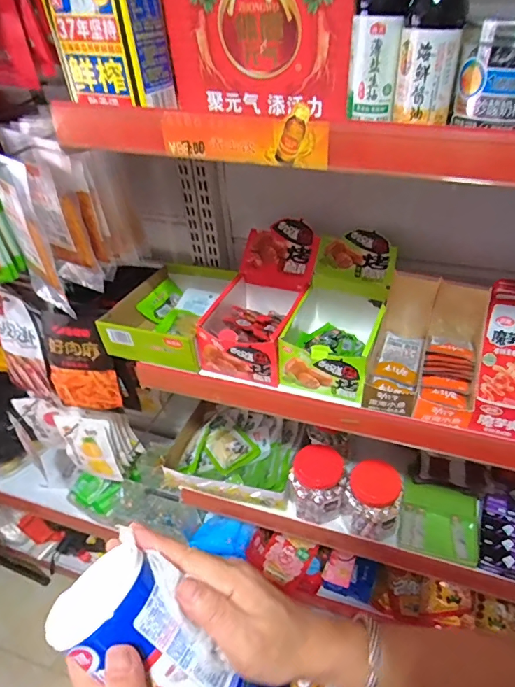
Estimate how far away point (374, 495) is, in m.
0.74
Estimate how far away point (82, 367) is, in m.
0.77
